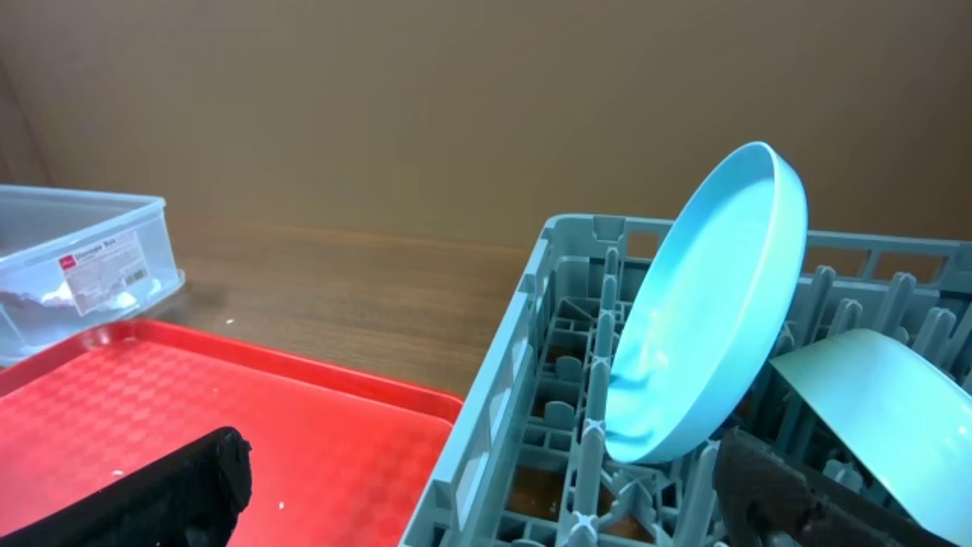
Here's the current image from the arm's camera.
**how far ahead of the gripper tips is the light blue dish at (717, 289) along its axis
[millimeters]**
About 193 millimeters

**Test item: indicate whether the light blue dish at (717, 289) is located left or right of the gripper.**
Right

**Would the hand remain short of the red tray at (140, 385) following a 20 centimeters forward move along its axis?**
Yes

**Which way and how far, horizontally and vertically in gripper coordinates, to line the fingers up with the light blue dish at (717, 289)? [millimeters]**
Right 140 millimeters / down 60 millimeters

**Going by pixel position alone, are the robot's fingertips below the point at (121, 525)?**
No

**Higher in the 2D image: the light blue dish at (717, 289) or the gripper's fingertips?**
The light blue dish at (717, 289)

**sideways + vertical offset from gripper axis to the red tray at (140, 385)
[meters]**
Left 0.287 meters / down 0.184 meters

